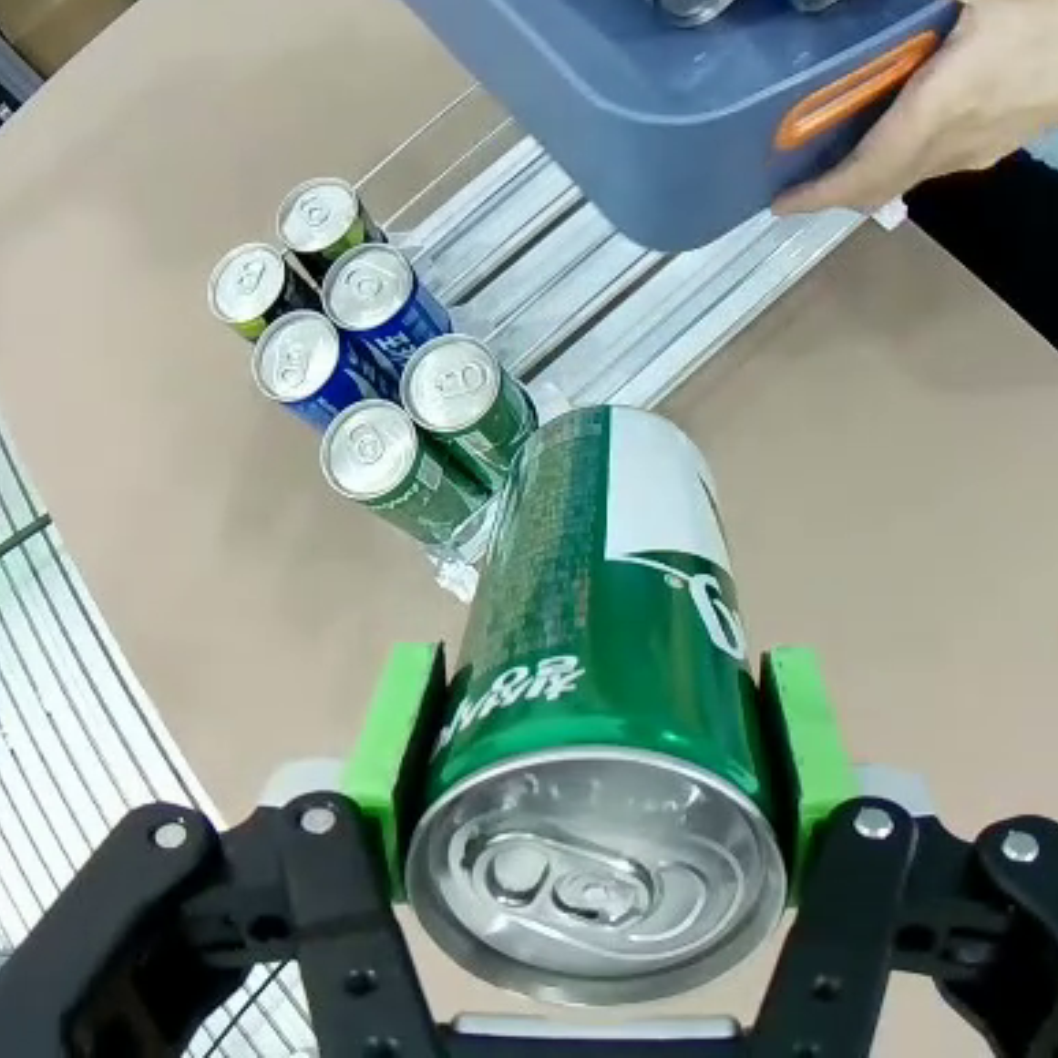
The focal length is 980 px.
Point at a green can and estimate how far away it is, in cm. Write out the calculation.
Location: (375, 455)
Edge pixels: (366, 508), (430, 444)
Size in the image = √((430 - 366)² + (508 - 444)²) = 91 px
Real size ≈ 4.5 cm
Depth = focal length · real size / size in the image = 980 · 4.5 / 91 = 48.5 cm
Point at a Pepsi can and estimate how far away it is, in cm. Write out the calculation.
Location: (307, 367)
Edge pixels: (291, 408), (345, 343)
Size in the image = √((345 - 291)² + (408 - 343)²) = 85 px
Real size ≈ 4.4 cm
Depth = focal length · real size / size in the image = 980 · 4.4 / 85 = 50.7 cm
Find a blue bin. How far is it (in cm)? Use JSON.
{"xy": [679, 127], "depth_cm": 32.8}
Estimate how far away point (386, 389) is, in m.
0.569
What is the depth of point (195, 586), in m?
0.632
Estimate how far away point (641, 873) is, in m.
0.107
